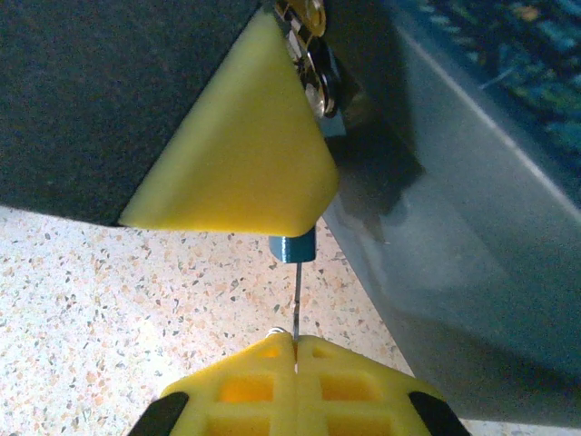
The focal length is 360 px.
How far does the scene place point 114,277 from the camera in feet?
0.538

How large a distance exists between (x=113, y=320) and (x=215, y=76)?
0.478ft

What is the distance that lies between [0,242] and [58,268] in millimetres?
45

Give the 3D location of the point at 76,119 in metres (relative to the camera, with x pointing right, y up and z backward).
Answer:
(-0.024, 0.012, -0.040)

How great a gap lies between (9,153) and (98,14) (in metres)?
0.018

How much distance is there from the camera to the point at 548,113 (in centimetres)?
3.9

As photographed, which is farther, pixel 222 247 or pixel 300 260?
pixel 222 247

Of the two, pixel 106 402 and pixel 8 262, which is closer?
pixel 106 402

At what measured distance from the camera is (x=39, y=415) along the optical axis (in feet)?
0.490

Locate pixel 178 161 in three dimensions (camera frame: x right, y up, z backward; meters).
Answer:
(-0.015, 0.008, -0.046)

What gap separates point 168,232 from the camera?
166 millimetres

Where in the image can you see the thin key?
(297, 301)

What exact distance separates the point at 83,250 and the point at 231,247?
0.256 ft

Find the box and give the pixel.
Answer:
(472, 236)

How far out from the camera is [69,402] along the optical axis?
148mm

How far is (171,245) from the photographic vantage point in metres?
0.163

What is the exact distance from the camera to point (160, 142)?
0.045 meters

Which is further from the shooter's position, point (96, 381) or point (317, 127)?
point (96, 381)

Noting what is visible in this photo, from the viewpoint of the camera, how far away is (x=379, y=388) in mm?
65
